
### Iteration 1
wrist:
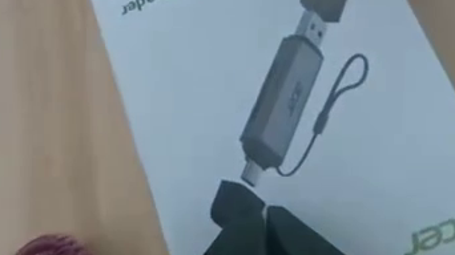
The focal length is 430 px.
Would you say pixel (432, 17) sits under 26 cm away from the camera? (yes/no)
Yes

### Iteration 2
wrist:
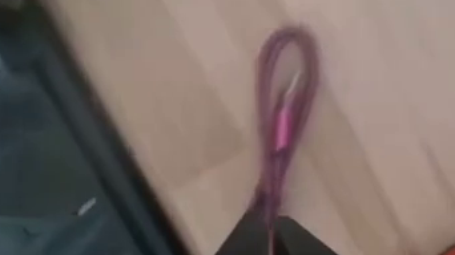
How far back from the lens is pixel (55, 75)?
About 20.9 cm
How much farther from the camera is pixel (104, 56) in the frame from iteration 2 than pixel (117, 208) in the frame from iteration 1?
8.3 cm

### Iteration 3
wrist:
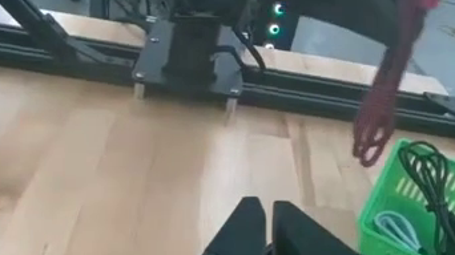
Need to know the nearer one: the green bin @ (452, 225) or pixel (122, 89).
The green bin @ (452, 225)
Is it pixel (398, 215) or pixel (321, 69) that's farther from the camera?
Pixel (321, 69)
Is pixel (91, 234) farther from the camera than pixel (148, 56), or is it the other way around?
Pixel (148, 56)
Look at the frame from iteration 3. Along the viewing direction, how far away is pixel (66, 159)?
About 38.7 cm
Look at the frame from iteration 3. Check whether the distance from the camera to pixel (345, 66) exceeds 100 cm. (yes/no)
No
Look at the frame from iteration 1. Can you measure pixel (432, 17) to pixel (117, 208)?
About 11.1 cm
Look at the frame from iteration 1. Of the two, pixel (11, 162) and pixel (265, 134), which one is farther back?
Pixel (11, 162)
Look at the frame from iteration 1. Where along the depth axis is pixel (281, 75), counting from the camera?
About 12.5 cm
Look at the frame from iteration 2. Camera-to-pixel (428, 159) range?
About 19.9 cm
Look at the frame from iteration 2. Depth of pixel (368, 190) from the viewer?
About 20.3 cm
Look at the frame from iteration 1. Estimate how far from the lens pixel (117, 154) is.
About 13.6 cm
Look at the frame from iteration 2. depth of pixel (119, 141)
About 21.5 cm
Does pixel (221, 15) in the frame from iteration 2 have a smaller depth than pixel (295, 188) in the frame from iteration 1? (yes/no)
No
